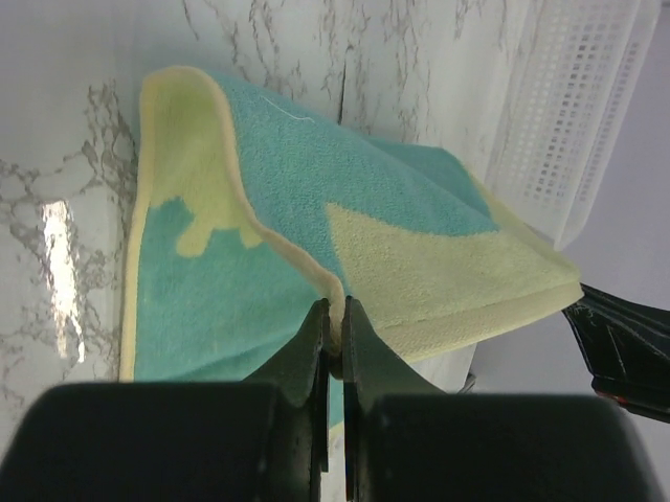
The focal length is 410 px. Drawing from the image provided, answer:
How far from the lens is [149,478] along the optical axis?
0.031m

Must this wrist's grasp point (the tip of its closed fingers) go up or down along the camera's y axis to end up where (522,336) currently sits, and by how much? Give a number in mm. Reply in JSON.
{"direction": "down", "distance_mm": 147}

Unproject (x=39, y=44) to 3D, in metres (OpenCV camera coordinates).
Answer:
(-0.110, -0.076, 0.148)

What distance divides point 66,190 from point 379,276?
139 millimetres

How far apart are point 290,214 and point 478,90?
35.7 centimetres

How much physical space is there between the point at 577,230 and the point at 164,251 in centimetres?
67.2

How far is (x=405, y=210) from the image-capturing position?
215mm

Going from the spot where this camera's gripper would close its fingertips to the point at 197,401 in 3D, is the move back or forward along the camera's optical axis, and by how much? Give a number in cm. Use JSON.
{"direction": "back", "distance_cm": 11.5}

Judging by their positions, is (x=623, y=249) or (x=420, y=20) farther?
(x=623, y=249)

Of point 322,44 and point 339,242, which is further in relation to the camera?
point 322,44

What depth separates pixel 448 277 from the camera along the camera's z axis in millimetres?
211

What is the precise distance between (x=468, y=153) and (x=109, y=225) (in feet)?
1.303

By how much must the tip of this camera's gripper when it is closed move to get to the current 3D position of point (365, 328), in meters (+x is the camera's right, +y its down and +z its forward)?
(0.008, 0.002, -0.041)

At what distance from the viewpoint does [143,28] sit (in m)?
0.172

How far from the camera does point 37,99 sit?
153mm

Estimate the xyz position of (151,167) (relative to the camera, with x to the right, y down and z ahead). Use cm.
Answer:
(-8.8, -3.9, 18.8)

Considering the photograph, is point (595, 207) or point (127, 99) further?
point (595, 207)

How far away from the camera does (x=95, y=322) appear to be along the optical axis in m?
0.198

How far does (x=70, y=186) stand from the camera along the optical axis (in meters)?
0.171

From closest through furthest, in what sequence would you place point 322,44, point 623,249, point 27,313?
1. point 27,313
2. point 322,44
3. point 623,249

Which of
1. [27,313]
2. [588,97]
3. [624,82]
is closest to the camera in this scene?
[27,313]

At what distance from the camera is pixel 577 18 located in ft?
1.552

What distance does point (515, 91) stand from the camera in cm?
52.5

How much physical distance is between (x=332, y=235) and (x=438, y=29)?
0.257 metres

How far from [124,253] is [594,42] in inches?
20.83

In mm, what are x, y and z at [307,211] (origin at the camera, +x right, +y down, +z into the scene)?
(-15, -18, 179)

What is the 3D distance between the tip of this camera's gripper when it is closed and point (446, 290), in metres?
0.078
